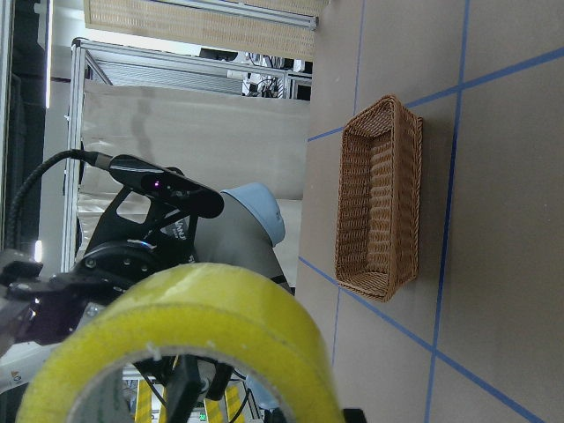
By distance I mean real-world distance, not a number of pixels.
Input: How distant is the spot at (137,289) from the spot at (448,204)?
Output: About 56.0 cm.
Input: Say the depth of the spot at (448,204).
Output: Approximately 61.6 cm.
Input: Can you tell how far the spot at (164,278) is from the camera?
Output: About 15.5 cm from the camera.
Input: Which has more distance from the camera: the spot at (315,359) or the spot at (432,252)?
Output: Probably the spot at (432,252).
Input: Quick check: how far is the spot at (379,92) from the spot at (315,76)?
Output: Just about 51.9 cm.
Input: What's the distance to the spot at (379,92) from the camera position?
Output: I'd say 87.0 cm.
Input: the spot at (315,76) or the spot at (137,289) nearer to camera
Output: The spot at (137,289) is nearer.
